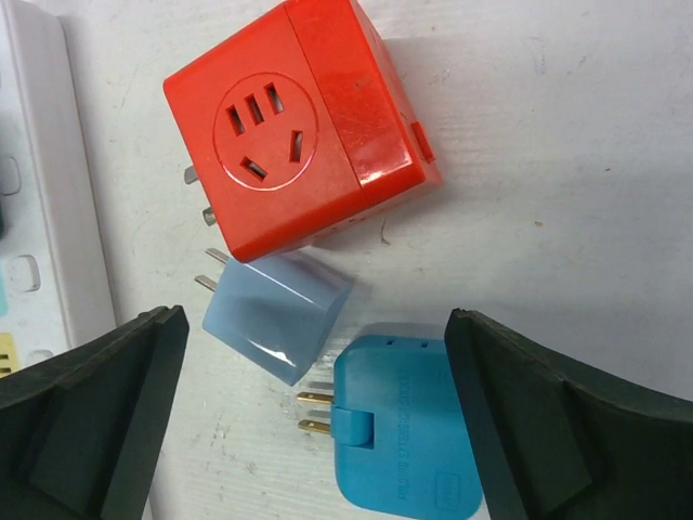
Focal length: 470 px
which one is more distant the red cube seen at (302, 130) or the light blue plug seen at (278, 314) light blue plug
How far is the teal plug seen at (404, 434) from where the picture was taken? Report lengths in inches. 6.7
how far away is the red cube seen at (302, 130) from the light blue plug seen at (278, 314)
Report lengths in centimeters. 7.1
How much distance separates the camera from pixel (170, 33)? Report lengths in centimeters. 19.4
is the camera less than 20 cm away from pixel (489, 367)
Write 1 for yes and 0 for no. 1
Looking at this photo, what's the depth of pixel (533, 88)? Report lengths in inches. 6.3
